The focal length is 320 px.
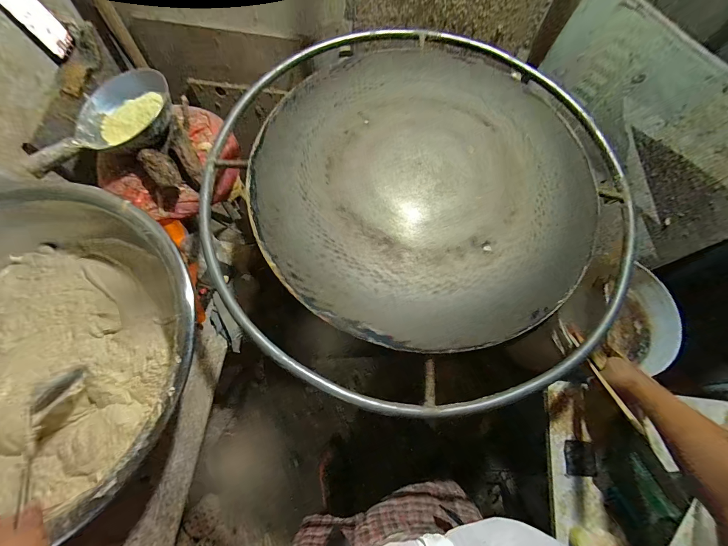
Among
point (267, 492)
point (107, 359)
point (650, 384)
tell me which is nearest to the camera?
point (650, 384)

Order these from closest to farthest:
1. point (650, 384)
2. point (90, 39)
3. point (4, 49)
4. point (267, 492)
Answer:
1. point (650, 384)
2. point (4, 49)
3. point (90, 39)
4. point (267, 492)

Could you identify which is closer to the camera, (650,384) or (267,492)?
(650,384)

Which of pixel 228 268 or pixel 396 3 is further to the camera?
pixel 396 3

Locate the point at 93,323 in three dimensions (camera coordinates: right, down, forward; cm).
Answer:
(-54.0, 10.1, 63.0)

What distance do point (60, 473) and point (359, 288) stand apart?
0.598 m

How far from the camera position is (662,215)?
0.770m

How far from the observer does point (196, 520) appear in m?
1.041

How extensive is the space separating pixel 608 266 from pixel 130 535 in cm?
112.3

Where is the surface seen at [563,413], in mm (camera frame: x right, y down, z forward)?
(397, 279, 625)

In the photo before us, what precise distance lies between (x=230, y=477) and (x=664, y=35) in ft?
5.652

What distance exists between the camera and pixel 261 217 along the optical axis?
555 mm

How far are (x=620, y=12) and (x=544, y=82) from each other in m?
0.182

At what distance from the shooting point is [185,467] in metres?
0.608

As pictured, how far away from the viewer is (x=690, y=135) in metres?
0.681

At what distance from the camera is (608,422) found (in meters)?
0.619

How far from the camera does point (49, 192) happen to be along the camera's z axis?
1.742 ft

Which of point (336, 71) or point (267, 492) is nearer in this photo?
point (336, 71)

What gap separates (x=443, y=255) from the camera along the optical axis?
53.9cm

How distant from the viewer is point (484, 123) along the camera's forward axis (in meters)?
0.642

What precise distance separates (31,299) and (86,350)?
16.3 cm

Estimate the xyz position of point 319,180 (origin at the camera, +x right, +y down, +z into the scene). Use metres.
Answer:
(-0.081, -0.170, 0.580)

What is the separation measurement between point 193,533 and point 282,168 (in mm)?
1200
